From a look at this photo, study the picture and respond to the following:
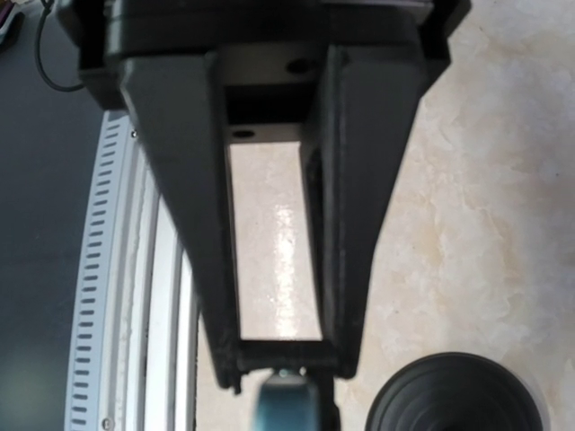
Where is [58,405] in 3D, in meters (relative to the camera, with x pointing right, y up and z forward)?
(-0.204, -0.172, 0.374)

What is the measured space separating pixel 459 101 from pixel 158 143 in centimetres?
30.6

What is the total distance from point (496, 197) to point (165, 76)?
278 mm

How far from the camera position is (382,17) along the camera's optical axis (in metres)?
0.091

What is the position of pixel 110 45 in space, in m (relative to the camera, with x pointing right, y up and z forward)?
(-0.036, 0.035, 0.088)

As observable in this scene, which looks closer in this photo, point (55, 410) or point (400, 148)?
point (400, 148)

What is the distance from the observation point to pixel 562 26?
326 millimetres

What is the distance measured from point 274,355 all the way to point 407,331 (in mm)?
220

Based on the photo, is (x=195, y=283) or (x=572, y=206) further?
(x=572, y=206)

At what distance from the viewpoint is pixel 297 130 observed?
13.2 cm

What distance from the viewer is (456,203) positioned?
31.4 centimetres

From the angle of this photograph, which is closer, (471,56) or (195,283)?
(195,283)

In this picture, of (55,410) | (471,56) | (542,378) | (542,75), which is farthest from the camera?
(55,410)

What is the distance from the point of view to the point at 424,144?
33.8cm

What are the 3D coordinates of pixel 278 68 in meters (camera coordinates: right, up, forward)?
(-0.001, 0.033, 0.100)

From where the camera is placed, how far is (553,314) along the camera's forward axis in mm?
267

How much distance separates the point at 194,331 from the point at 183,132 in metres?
0.290

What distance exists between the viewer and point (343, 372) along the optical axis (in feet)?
0.335

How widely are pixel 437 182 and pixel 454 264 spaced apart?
0.203ft

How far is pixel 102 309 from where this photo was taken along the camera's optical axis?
39.1 centimetres

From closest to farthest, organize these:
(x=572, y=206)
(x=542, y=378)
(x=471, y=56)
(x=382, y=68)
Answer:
(x=382, y=68)
(x=542, y=378)
(x=572, y=206)
(x=471, y=56)

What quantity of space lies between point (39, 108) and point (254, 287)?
38.6cm

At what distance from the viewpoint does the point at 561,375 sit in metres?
0.253
